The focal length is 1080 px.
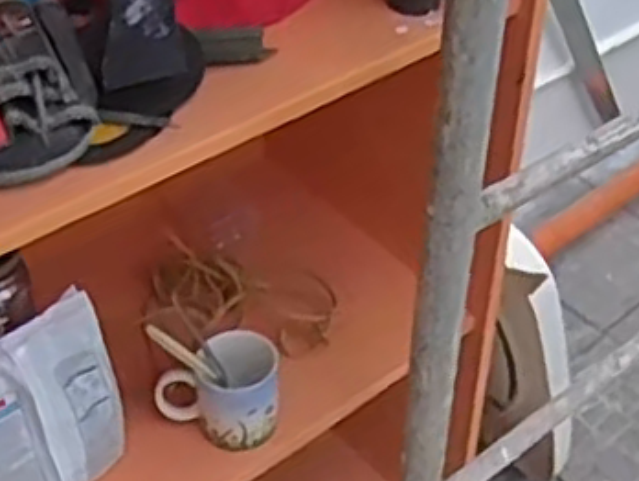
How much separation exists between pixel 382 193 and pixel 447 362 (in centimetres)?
41.2

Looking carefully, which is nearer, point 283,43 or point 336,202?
point 283,43

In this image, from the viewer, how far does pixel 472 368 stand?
4.235 ft

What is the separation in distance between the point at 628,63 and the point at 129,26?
1.714 meters

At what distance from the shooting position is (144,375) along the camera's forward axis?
1.167 m

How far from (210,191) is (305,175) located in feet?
0.403

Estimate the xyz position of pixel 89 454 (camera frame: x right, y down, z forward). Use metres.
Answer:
(-0.217, 0.201, 1.047)

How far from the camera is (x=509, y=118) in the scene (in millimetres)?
1024

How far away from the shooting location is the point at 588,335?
6.202 feet

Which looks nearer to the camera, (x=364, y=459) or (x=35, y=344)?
(x=35, y=344)

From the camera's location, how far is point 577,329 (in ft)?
6.251

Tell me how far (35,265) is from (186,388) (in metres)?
0.226

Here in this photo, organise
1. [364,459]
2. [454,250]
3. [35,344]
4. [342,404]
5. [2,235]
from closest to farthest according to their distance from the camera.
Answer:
[2,235]
[454,250]
[35,344]
[342,404]
[364,459]

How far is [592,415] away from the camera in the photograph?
1.774 metres

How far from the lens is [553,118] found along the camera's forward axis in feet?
6.752

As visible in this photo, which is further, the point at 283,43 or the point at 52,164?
the point at 283,43

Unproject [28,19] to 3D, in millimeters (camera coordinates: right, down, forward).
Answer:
(-204, -155, 760)

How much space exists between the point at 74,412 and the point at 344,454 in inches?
24.78

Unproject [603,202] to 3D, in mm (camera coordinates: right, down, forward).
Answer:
(572, -75, 2154)

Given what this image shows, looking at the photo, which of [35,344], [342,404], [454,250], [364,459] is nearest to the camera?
[454,250]

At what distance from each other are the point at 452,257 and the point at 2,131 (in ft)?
1.162

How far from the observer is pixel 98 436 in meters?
1.052

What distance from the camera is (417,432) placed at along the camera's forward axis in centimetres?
100.0
